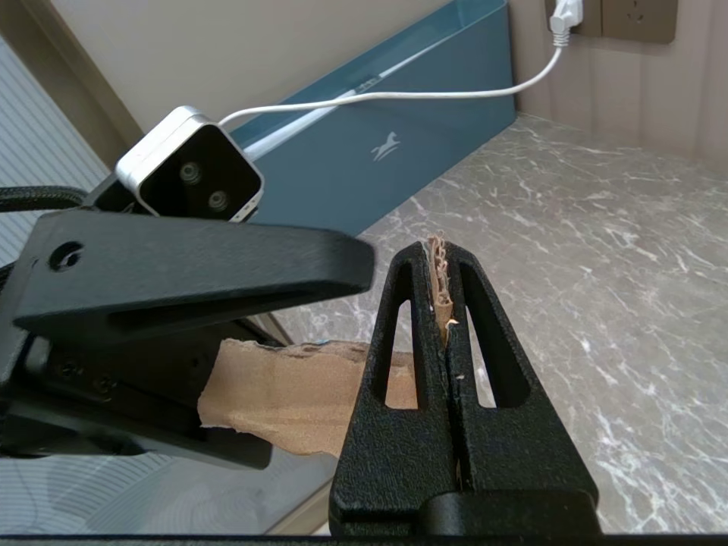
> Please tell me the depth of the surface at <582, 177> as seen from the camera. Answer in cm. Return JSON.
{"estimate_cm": 63.6}
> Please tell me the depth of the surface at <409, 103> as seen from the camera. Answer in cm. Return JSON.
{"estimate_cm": 65.6}
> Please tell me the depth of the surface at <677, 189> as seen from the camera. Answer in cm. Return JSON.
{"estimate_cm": 56.4}
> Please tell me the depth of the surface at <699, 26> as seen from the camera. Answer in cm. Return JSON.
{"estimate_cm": 48.8}
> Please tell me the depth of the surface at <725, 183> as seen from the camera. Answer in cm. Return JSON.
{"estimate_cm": 54.8}
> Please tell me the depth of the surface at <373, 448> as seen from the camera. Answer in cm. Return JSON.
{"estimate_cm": 7.5}
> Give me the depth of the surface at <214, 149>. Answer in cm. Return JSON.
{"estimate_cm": 19.7}
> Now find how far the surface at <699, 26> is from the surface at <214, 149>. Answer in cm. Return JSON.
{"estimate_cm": 54.3}
